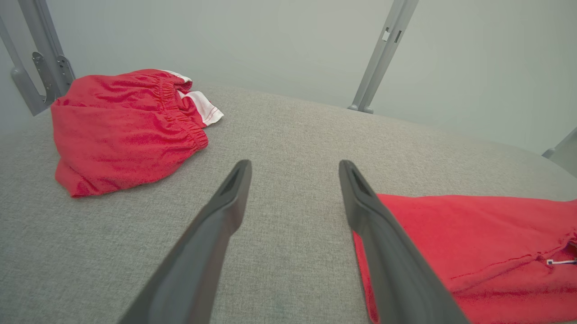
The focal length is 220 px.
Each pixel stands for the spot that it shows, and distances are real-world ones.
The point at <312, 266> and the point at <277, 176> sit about 10.0 cm from each other.
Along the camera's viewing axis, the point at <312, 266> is 18.4 cm out.
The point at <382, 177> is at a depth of 28.5 cm.
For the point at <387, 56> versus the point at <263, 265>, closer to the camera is the point at <263, 265>.
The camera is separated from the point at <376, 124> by 40.5 cm.
